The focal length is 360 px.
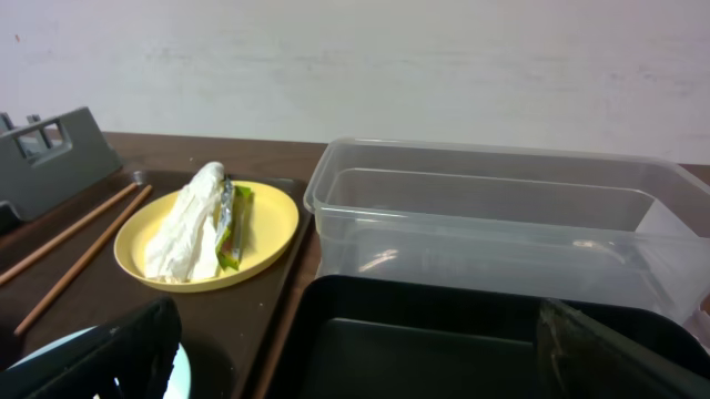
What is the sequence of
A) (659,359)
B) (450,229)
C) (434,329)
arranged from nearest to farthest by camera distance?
(659,359), (450,229), (434,329)

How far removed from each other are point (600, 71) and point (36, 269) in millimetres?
722

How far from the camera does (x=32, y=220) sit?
42.1cm

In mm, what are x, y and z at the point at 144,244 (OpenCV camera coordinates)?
(-217, 49, 375)

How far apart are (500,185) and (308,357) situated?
242mm

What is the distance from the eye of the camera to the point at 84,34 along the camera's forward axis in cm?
59.9

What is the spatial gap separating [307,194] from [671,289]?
27.3 centimetres

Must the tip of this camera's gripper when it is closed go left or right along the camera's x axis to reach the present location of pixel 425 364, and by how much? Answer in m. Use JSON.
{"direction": "right", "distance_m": 0.054}

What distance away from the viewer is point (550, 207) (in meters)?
0.363

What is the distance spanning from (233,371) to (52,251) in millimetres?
263

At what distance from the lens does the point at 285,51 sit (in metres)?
0.562

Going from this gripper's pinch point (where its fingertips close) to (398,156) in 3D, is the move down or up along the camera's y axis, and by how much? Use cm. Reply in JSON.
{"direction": "up", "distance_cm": 7.6}

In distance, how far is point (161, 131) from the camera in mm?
668

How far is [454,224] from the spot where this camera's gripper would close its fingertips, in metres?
0.182

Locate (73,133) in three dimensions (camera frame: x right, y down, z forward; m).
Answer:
(-0.365, -0.084, 0.468)

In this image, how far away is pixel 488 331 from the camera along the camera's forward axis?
28.0 cm

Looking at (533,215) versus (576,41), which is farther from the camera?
(576,41)

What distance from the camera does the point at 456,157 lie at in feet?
1.163

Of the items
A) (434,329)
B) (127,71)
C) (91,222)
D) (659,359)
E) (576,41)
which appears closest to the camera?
(659,359)

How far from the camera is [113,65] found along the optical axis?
2.027 ft

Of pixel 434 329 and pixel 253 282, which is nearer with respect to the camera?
pixel 434 329

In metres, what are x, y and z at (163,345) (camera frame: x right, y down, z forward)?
(-0.046, 0.036, 0.087)

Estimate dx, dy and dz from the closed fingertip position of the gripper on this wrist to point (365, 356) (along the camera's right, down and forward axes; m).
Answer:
(0.011, 0.083, 0.173)

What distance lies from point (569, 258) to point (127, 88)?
714mm

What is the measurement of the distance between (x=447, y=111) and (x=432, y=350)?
400 mm

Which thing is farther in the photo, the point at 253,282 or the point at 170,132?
the point at 170,132

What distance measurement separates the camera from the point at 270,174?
52.2 centimetres
